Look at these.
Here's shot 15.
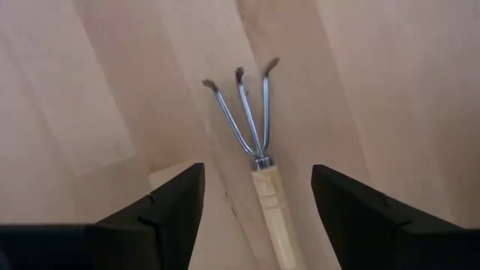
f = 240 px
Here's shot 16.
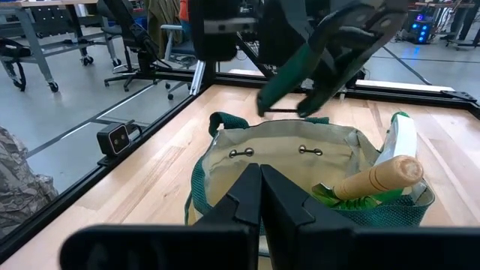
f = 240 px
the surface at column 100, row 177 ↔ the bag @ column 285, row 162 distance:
0.31m.
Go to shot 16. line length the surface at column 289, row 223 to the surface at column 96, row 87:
3.56m.
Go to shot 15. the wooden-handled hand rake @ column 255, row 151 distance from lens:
0.15m.
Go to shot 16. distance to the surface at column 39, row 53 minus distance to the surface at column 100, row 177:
2.38m.
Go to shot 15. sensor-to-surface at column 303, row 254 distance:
0.17m.
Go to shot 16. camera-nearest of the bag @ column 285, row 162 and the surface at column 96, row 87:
The bag @ column 285, row 162.
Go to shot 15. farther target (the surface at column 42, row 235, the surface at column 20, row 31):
The surface at column 20, row 31.
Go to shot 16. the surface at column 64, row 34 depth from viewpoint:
3.40m.
